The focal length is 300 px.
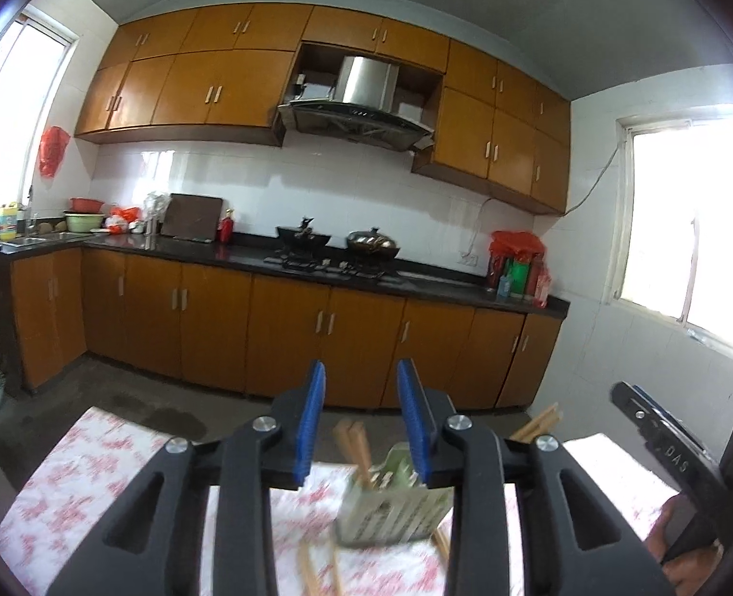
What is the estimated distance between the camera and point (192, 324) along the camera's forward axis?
130.4 cm

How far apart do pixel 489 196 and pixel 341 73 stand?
4.437 ft

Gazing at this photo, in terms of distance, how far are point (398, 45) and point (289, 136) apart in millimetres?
931

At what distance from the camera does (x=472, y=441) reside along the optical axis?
0.068m

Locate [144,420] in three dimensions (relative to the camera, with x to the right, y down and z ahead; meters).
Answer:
(-1.051, 0.585, 1.023)

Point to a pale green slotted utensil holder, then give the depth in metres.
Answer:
(391, 506), 0.250 metres

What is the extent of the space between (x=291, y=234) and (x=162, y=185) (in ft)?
3.790

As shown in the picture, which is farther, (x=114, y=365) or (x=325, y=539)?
(x=114, y=365)

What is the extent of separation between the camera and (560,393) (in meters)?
1.588

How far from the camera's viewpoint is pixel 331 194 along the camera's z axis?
5.971 feet

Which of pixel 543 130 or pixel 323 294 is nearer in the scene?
pixel 323 294

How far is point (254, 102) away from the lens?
1271mm

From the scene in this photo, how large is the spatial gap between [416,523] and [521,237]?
2.122 m

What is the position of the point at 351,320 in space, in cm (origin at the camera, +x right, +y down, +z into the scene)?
(-7.2, 11.0, 143.7)

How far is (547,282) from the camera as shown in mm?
1663

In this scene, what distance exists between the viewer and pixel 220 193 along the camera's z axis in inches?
66.62

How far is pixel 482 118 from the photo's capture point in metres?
1.488

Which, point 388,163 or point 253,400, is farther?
point 388,163
